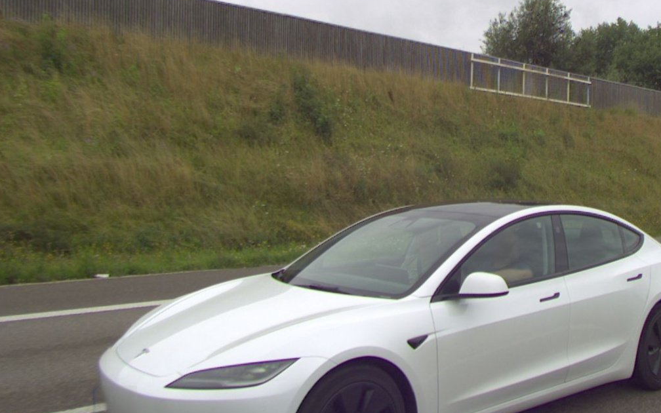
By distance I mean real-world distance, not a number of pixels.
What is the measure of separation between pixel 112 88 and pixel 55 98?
1.70m

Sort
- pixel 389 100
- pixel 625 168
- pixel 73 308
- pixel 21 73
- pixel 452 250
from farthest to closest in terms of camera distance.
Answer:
1. pixel 625 168
2. pixel 389 100
3. pixel 21 73
4. pixel 73 308
5. pixel 452 250

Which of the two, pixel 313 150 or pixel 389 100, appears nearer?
pixel 313 150

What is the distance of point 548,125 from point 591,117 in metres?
4.82

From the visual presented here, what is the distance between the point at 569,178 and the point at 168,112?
16.9m

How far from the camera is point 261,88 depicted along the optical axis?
23.7m

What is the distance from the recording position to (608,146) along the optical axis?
32.2 m

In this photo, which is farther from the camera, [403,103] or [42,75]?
[403,103]

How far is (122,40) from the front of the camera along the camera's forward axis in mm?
22705

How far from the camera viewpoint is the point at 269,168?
783 inches

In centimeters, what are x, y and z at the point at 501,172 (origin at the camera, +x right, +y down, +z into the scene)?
(677, -128, 2495)

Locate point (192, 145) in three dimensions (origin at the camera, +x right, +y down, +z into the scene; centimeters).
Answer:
(-395, -173, 1990)

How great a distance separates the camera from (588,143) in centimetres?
3137

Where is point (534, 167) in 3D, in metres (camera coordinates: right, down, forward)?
(8.90, -1.63, 27.35)

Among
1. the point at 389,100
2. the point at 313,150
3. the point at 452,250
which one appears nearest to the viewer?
the point at 452,250

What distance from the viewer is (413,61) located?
31.1 m

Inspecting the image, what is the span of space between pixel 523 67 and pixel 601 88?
8019 mm

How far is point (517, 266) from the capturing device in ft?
15.8

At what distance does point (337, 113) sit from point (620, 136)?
1862 cm

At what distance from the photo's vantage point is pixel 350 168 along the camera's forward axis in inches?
834

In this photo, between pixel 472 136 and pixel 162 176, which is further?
pixel 472 136

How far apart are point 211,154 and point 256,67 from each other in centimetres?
657

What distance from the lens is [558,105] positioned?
3437cm
